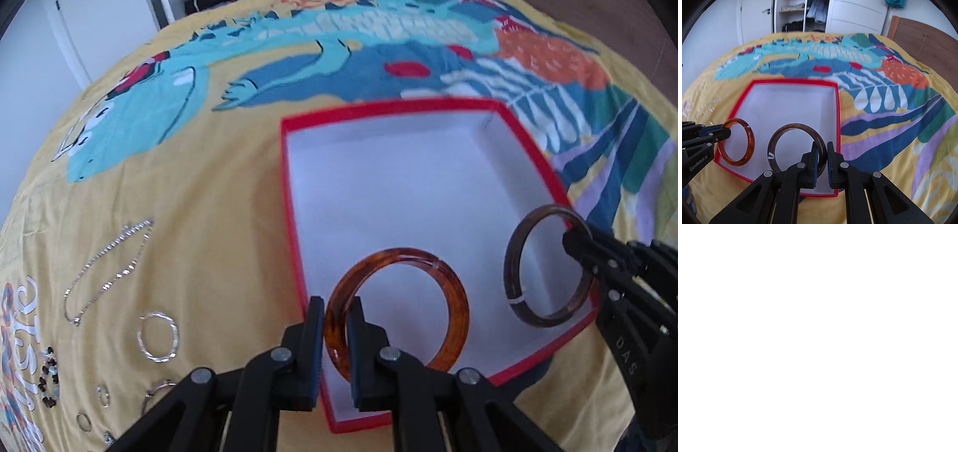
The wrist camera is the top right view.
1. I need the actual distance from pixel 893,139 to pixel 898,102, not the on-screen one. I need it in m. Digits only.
0.132
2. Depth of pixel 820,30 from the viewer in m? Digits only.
1.333
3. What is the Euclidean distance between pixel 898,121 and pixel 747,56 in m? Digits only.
0.717
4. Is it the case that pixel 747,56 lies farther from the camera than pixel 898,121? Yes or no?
yes
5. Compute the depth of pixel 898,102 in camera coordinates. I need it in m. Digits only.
0.247
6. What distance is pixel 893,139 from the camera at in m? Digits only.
0.178
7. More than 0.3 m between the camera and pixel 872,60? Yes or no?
yes
